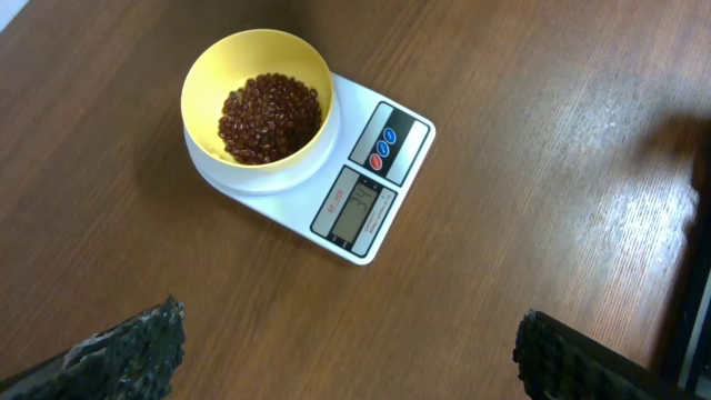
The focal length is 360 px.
If the end effector should aim straight at the bowl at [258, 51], what in-plane move is needed in cm?
Answer:
Left: 8.5 centimetres and up: 5.1 centimetres
How far is the scale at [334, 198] in front of your fingers, counting only the direction they point in cm?
Answer:
22.1 centimetres
can u tell if the scale is left or right of gripper
Answer:
Left
how far do the fingers have to go forward to get to the bowl
Use cm.
Answer:
26.5 centimetres
